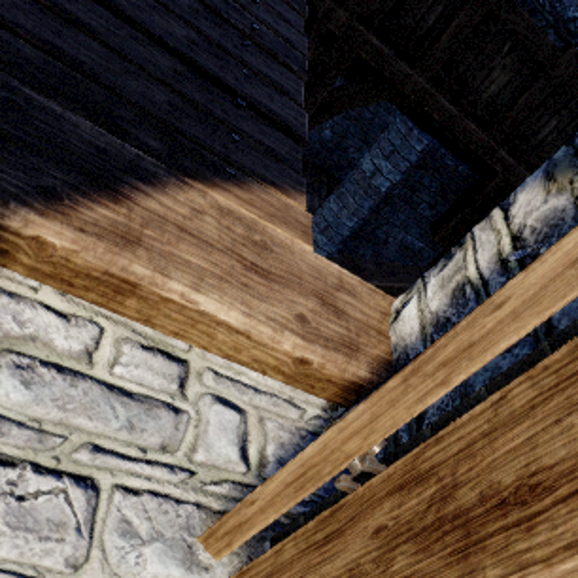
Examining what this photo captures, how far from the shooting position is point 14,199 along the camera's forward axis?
1894mm

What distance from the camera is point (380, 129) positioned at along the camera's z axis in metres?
12.1

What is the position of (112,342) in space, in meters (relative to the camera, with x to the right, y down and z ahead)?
(-0.52, 0.19, 2.01)

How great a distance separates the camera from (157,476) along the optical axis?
1.77m

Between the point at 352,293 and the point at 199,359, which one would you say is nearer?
the point at 199,359

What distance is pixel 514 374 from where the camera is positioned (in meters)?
1.22

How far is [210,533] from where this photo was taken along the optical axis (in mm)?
1649

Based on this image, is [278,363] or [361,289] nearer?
[278,363]

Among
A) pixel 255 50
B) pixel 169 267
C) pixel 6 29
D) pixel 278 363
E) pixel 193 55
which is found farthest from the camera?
pixel 255 50

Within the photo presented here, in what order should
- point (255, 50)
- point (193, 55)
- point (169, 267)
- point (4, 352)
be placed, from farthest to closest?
point (255, 50)
point (193, 55)
point (169, 267)
point (4, 352)

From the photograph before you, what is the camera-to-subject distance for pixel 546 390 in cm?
93

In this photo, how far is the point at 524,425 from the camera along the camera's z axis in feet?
3.09

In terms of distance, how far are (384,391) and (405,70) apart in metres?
5.39

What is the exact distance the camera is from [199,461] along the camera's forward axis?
187 centimetres

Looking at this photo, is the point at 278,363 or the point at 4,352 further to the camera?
the point at 278,363

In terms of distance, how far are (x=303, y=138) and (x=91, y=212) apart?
1.47 metres

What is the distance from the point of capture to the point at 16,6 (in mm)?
2507

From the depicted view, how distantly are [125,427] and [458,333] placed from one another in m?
1.12

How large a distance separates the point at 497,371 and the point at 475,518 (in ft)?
3.26

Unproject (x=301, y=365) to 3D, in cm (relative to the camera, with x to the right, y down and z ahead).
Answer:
(5, 29, 223)

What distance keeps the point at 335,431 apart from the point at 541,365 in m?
0.51

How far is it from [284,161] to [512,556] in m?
2.36

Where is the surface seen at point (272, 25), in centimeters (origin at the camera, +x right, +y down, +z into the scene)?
(-3, -143, 386)
